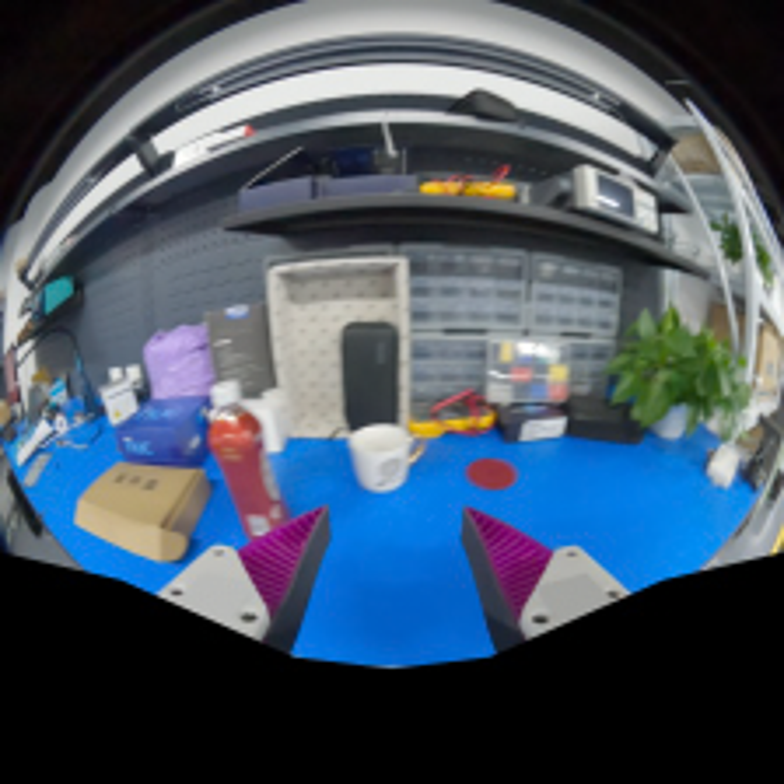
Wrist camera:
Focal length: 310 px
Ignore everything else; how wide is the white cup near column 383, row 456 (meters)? 0.083 m
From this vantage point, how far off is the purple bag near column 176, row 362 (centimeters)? 57.2 cm
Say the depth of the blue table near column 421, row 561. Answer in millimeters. 336 mm
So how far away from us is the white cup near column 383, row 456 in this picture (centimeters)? 42.6 cm
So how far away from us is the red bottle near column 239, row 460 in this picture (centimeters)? 29.6 cm
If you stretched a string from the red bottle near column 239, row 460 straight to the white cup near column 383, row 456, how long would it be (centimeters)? 20.1 cm
